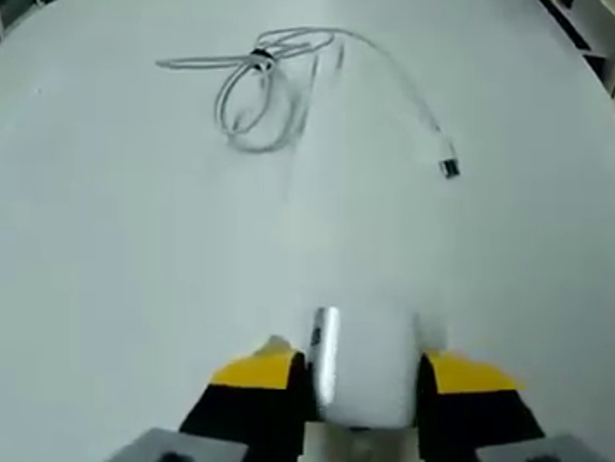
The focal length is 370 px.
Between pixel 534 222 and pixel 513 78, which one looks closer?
pixel 534 222

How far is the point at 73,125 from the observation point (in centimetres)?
27.8

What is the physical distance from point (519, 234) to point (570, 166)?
0.191 feet

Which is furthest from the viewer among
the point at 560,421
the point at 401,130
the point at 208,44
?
the point at 208,44

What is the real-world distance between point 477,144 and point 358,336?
0.13m

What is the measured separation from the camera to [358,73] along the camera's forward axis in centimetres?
23.1

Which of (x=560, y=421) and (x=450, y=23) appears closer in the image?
(x=560, y=421)

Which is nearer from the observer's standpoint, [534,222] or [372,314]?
[372,314]

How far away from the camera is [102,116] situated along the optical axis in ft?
0.89

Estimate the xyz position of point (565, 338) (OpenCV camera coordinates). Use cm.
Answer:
(10.5, 5.0, 12.0)

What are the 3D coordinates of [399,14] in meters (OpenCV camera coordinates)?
(0.077, -0.186, 0.268)

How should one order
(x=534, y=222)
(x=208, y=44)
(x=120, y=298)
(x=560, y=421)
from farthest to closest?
1. (x=208, y=44)
2. (x=120, y=298)
3. (x=534, y=222)
4. (x=560, y=421)

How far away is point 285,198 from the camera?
18.8 centimetres

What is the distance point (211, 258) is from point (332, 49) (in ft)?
0.60

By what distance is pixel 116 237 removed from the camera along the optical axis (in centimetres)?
19.7

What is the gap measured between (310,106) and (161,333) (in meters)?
0.16

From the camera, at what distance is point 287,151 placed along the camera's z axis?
205mm

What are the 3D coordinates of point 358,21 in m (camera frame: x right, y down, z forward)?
(0.040, -0.177, 0.271)

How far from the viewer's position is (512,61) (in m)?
0.21

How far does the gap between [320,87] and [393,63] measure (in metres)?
0.06

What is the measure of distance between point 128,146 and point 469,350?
24.8cm

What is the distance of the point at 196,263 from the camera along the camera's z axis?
0.584 feet

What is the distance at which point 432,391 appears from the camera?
0.09m
